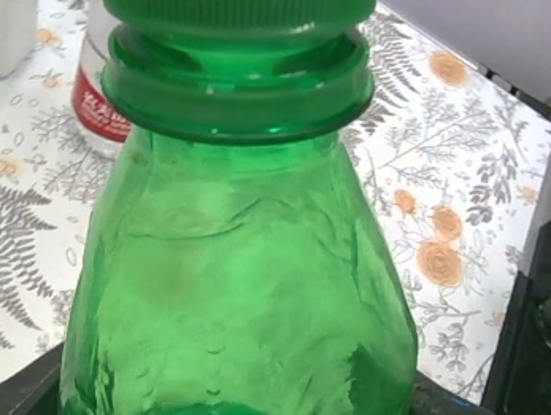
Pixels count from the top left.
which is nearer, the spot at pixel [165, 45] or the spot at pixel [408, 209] The spot at pixel [165, 45].
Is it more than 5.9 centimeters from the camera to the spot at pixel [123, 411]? Yep.
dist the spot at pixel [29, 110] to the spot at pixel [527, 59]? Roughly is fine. ~50 centimeters.
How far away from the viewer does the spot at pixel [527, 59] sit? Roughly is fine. ~67 centimeters.
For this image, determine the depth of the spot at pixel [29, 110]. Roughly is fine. ~42 centimeters.
